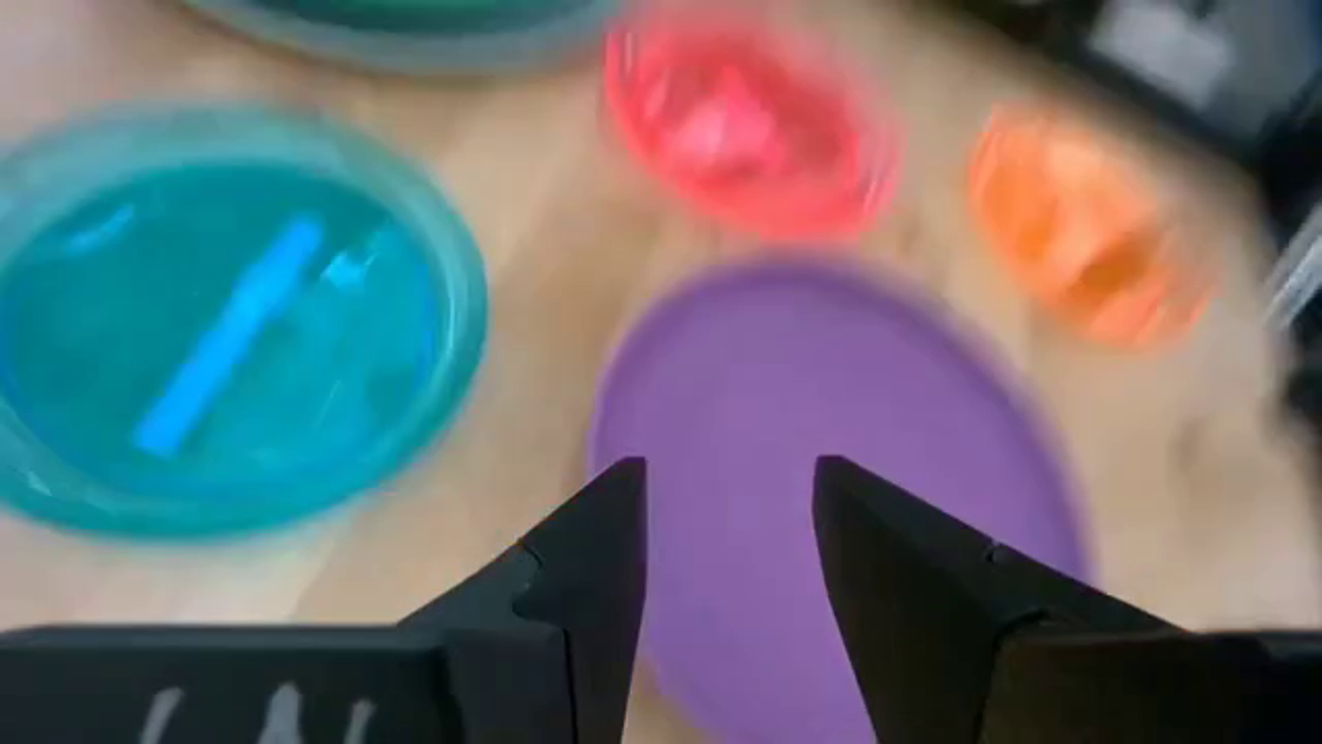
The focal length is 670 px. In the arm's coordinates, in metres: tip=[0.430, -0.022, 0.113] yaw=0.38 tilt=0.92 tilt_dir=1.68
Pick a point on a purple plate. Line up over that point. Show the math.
Purple plate: pixel (757, 488)
Going straight down, the gripper lands at: (572, 621)
Offset right in the picture ≈ 0.064 m
Offset up in the picture ≈ 0.051 m
Picture right, in the arm's axes = (cos(yaw), sin(yaw)) = (cos(0.38), sin(0.38)) = (0.929, 0.371)
Picture up, in the arm's axes = (-sin(yaw), cos(yaw)) = (-0.371, 0.929)
Move = offset right × picture right + offset up × picture up = 0.064 × (0.929, 0.371) + 0.051 × (-0.371, 0.929) = (0.041, 0.071) m
New position = tip + move = (0.430, -0.022) + (0.041, 0.071) = (0.471, 0.049) m
Distance to move = √(0.041² + 0.071²) = 0.082 m
Lined up already (within 0.02 m)? 0.082 ≥ 0.02, so no
